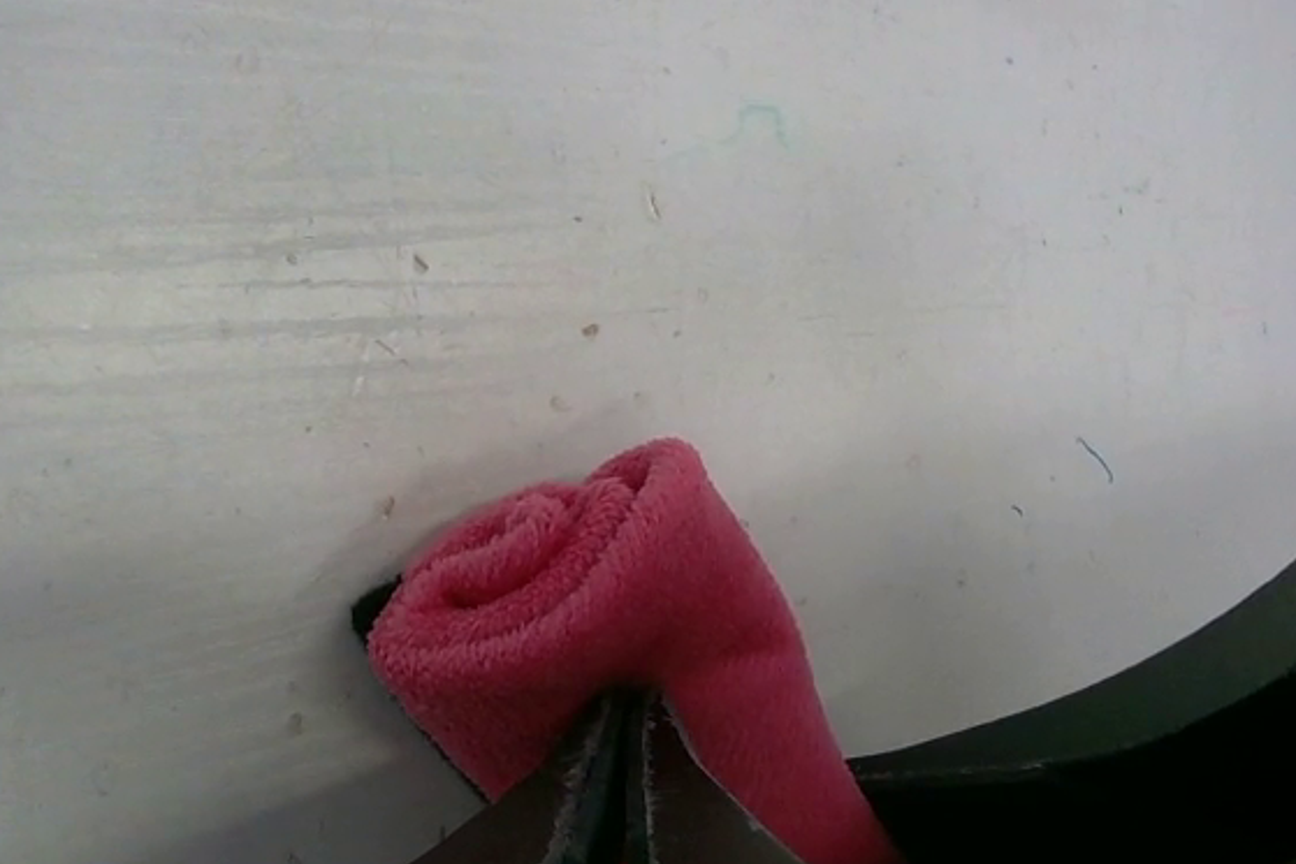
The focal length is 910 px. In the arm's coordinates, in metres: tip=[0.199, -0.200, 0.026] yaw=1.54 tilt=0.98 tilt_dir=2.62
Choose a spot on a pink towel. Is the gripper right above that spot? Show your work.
Pink towel: at (615, 580)
Going straight down, the gripper lands at: (568, 685)
Gap right in the picture ≈ -0.012 m, after correcting for the viewing angle (in raw pixels, the point is right of the landing spot)
Gap up in the picture ≈ 0.022 m
Picture right, in the arm's axes = (cos(yaw), sin(yaw)) = (cos(1.54), sin(1.54)) = (0.031, 1.000)
Picture up, in the arm's axes = (-sin(yaw), cos(yaw)) = (-1.000, 0.031)
Move = gap right · picture right + gap up · picture up = -0.012 · (0.031, 1.000) + 0.022 · (-1.000, 0.031) = (-0.022, -0.011) m
Goal = tip + move = (0.199, -0.200) + (-0.022, -0.011) = (0.177, -0.211) m
Length of the move = √((-0.022)² + (-0.011)²) = 0.025 m
Lined up (within 0.02 m)? 0.025 ≥ 0.02, so no
